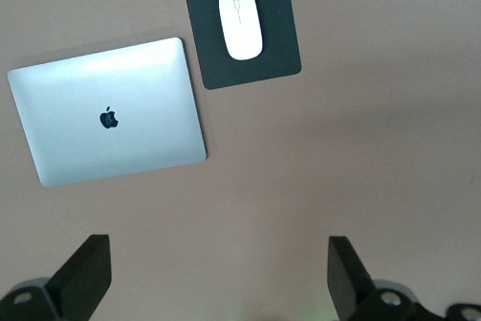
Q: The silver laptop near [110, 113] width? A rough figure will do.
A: About 21 centimetres
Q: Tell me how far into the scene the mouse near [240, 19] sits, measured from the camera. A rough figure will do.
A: About 58 centimetres
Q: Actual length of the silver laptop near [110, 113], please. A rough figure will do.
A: About 30 centimetres
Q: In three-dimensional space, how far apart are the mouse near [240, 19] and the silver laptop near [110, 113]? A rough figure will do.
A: About 27 centimetres
